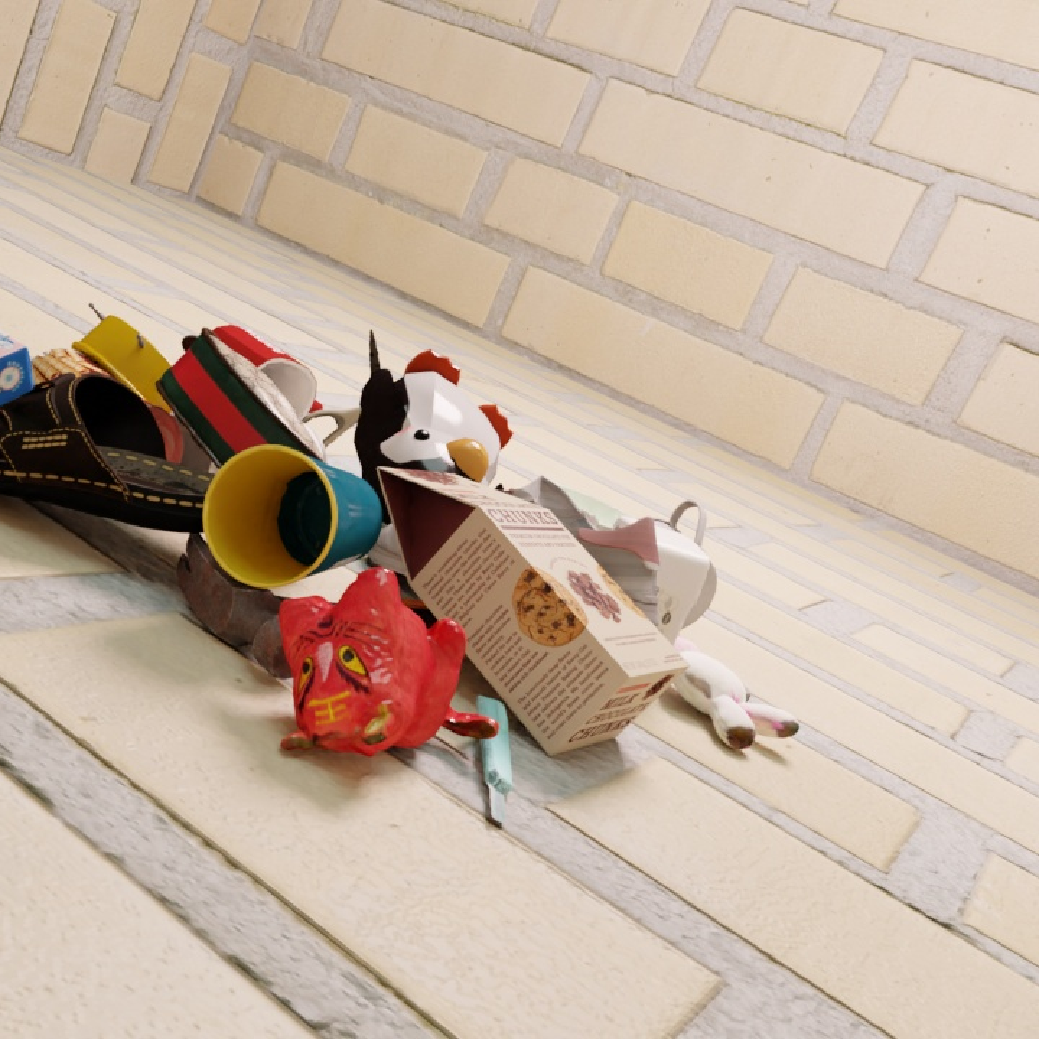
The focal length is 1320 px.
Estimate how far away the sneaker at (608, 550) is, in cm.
94.3
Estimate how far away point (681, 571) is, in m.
1.11
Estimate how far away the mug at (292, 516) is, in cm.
77.3
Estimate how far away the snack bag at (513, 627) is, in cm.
83.2
